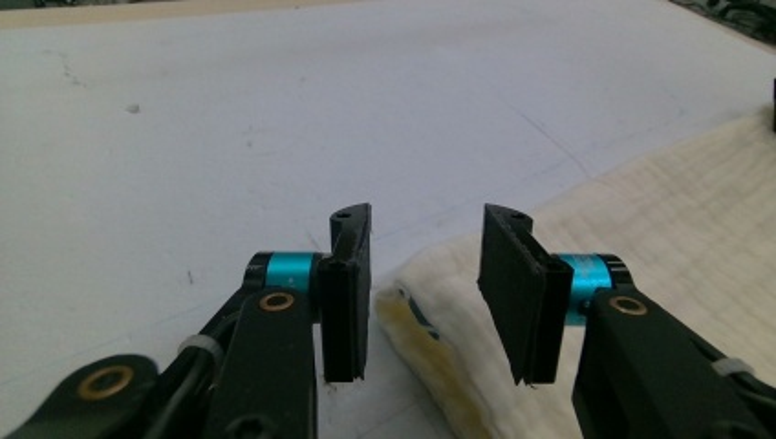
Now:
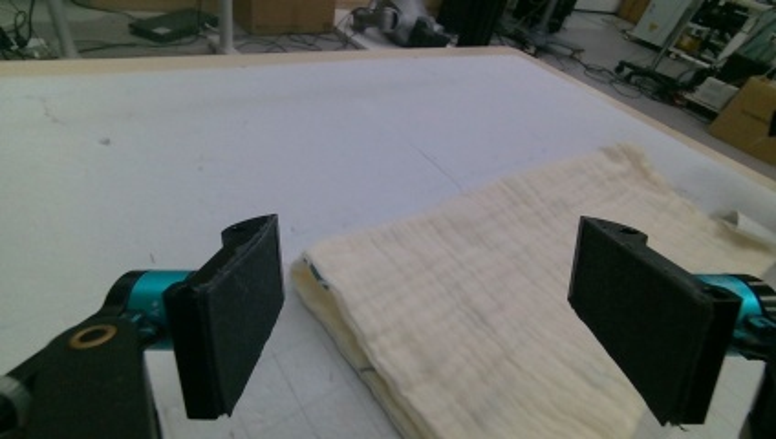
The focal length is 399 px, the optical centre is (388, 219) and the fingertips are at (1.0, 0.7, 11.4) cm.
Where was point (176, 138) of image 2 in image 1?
[219, 102]
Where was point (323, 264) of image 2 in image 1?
[427, 299]
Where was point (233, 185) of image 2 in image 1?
[291, 167]
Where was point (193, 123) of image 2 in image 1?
[238, 82]
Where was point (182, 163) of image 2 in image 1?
[226, 137]
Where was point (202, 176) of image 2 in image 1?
[251, 155]
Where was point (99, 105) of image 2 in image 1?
[127, 60]
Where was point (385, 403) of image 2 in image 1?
out of view
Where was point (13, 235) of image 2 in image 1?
[18, 242]
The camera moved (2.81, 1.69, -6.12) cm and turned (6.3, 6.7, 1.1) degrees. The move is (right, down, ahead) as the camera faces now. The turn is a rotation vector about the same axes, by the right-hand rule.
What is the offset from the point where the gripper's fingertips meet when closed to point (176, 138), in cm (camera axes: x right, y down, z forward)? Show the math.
Match in image 1: (219, 102)
Lens distortion: small, but the shift is too small to rely on once the turn is undone
Depth ≈ 24.8 cm
Right of the camera = (x - centre x) × depth / focal length = (176 - 388) × 24.8 / 399 = -13.2 cm
Down from the camera = (y - centre y) × depth / focal length = (138 - 219) × 24.8 / 399 = -5.0 cm
Offset = (right, down, depth) - fingertips = (-13.2, -5.0, 24.8) - (1.0, 0.7, 11.4) = (-14.2, -5.7, 13.4) cm
Between the fingers? no
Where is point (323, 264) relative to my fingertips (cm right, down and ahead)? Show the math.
Match in image 1: (427, 299)
Lens distortion: small
With the camera's turn undone = (427, 299) rotated by (-6.3, -6.7, -1.1) degrees = (383, 345)
Disparity in y = 345 - 264 = 81 px
Pixels from centre = 345 - 219 = 126 px
Depth = (focal length × move down - pixels from centre × move ahead) / disparity = (399 × 1.69 - 126 × (-6.12)) / 81 = (674.31 - (-771.12)) / 81 = 1445.43 / 81 = 17.8 cm
Right of the camera = (x - centre x) × depth / focal length = (323 - 388) × 17.8 / 399 = -2.9 cm
Down from the camera = (y - centre y) × depth / focal length = (264 - 219) × 17.8 / 399 = 2.0 cm
Offset = (right, down, depth) - fingertips = (-2.9, 2.0, 17.8) - (1.0, 0.7, 11.4) = (-3.9, 1.3, 6.4) cm
Between the fingers? no
